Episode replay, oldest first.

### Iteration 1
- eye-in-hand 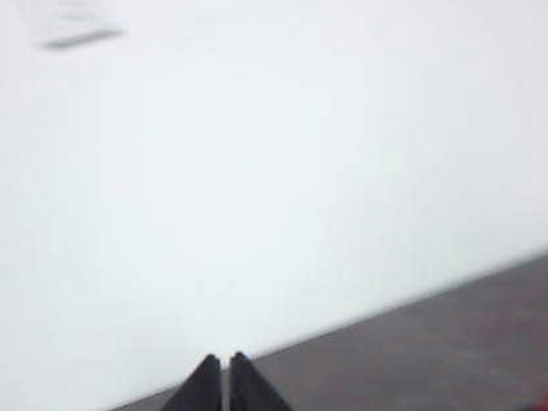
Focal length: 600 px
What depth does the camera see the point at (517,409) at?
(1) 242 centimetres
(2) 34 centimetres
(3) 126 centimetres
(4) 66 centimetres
(4) 66 centimetres

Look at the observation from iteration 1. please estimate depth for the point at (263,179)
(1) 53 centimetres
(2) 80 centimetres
(2) 80 centimetres


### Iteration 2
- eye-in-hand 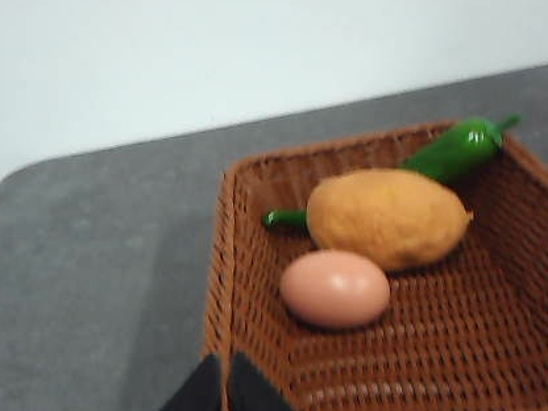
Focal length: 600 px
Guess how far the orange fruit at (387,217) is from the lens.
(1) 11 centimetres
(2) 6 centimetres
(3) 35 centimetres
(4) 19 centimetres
(3) 35 centimetres

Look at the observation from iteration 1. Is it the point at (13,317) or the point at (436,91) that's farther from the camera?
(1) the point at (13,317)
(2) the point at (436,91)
(2) the point at (436,91)

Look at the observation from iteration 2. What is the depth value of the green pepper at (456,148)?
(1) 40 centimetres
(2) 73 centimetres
(1) 40 centimetres

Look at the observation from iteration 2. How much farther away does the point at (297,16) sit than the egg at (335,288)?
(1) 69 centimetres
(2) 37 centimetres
(2) 37 centimetres

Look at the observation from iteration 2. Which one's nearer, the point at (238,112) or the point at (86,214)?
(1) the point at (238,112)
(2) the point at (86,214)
(2) the point at (86,214)

